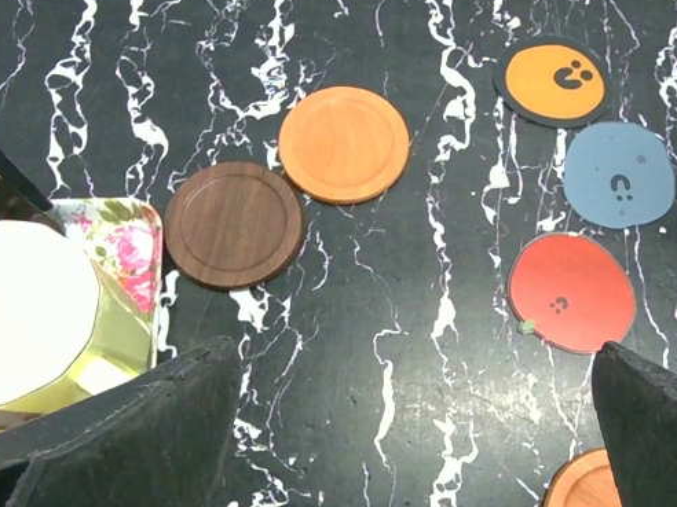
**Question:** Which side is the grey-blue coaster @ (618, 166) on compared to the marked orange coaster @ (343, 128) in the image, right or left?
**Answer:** right

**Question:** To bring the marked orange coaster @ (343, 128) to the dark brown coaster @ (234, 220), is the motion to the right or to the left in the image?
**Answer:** left

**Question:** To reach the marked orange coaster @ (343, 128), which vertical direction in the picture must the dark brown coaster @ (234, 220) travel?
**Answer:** up

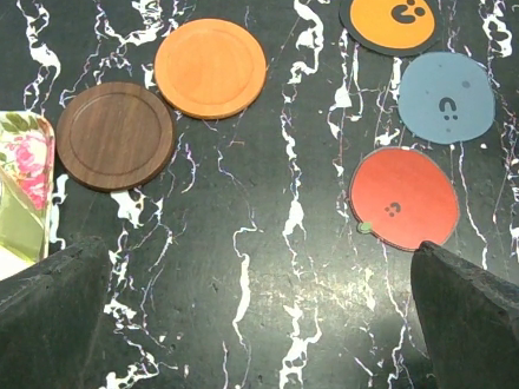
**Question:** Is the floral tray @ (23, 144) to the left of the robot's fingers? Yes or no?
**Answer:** Yes

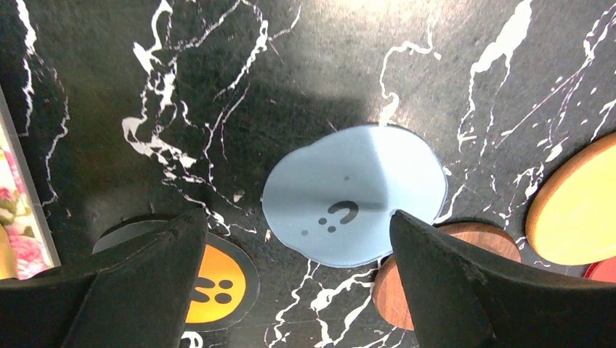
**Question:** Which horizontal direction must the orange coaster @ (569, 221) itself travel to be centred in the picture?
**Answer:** left

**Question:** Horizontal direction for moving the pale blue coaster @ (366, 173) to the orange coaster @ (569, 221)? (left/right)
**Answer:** right

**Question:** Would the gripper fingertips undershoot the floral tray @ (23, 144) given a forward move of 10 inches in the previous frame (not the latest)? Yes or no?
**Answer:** No

